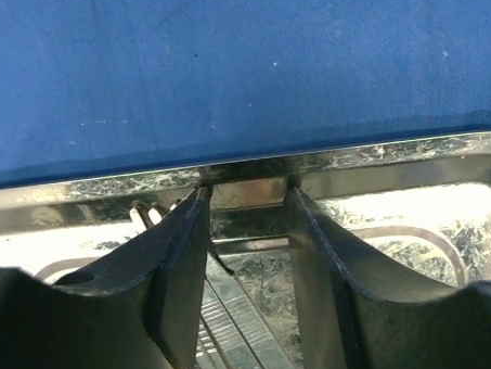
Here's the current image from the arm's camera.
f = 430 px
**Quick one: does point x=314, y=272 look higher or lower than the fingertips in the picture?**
lower

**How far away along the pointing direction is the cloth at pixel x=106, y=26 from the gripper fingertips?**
about 32 millimetres

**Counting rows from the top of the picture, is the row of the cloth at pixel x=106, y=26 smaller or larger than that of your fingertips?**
smaller

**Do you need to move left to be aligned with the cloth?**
yes

